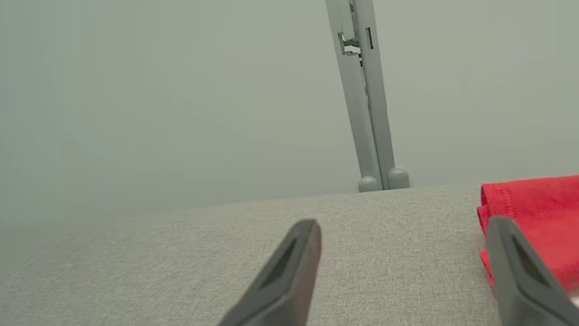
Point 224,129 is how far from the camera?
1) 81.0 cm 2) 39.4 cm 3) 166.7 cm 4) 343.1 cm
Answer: 1
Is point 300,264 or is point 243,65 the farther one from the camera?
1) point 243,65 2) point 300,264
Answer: 1
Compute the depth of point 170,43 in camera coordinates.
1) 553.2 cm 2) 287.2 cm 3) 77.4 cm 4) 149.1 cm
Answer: 3
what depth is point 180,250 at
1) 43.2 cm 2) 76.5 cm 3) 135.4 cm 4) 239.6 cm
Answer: 1
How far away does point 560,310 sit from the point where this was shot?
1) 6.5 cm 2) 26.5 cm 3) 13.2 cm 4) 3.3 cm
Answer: 1
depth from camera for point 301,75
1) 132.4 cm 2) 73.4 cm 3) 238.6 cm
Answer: 2
